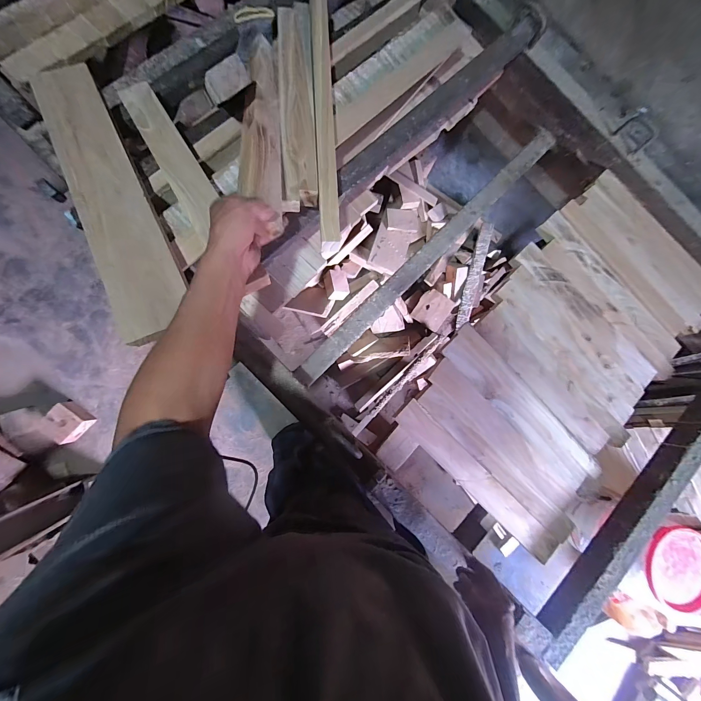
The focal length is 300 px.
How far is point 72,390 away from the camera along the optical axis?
1242 mm

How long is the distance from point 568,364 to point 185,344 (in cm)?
78.9

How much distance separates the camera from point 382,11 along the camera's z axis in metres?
0.692

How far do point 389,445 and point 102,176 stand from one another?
723 mm

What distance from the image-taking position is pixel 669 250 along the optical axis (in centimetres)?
74.9

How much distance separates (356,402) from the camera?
1340 mm

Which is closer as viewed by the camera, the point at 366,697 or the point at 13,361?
the point at 366,697

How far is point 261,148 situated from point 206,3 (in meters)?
1.284

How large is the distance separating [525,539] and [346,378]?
83.6cm

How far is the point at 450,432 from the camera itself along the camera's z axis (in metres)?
0.663

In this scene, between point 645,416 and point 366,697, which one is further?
point 645,416

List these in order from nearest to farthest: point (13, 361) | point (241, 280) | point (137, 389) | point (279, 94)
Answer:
point (137, 389)
point (241, 280)
point (279, 94)
point (13, 361)

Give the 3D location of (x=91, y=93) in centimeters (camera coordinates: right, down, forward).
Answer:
(-43.8, -43.6, 51.1)

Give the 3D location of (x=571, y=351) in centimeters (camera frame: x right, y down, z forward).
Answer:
(52.3, 0.2, 71.3)

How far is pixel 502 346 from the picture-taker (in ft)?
2.282

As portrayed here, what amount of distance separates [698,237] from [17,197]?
8.321 ft

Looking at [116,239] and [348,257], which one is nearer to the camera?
[116,239]

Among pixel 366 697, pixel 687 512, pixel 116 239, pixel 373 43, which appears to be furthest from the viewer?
pixel 687 512

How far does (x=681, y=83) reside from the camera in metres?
0.655

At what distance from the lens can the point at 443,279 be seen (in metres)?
1.318

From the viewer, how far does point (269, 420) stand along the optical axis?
4.385ft

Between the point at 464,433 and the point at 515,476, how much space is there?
14.9cm

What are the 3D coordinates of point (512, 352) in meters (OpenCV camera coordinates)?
(0.374, 0.004, 0.697)
